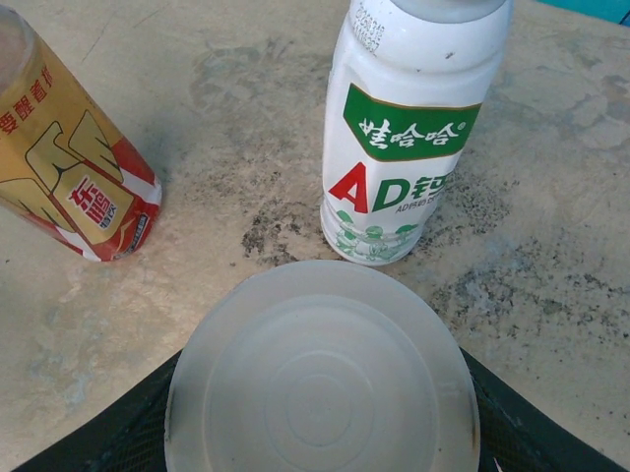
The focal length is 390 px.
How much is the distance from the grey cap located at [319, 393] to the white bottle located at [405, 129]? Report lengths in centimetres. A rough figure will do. 9 cm
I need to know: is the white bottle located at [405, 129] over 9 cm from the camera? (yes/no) Yes
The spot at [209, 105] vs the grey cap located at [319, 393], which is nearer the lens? The grey cap located at [319, 393]
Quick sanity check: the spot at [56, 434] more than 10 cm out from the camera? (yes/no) Yes
